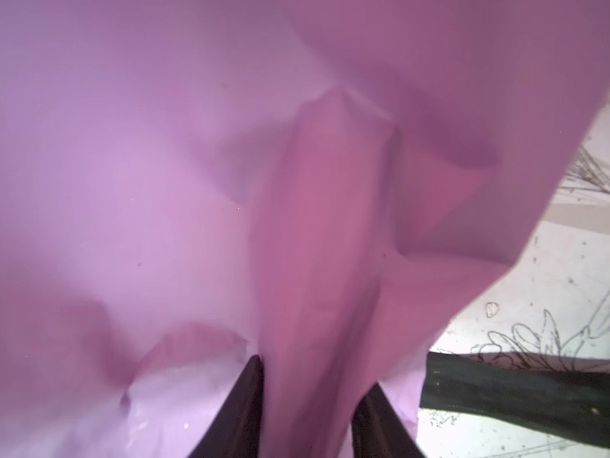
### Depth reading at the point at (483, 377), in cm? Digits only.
11.4

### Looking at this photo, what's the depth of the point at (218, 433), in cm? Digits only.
6.3

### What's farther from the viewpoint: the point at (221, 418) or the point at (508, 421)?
point at (508, 421)

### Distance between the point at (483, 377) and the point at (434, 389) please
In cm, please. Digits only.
2.1

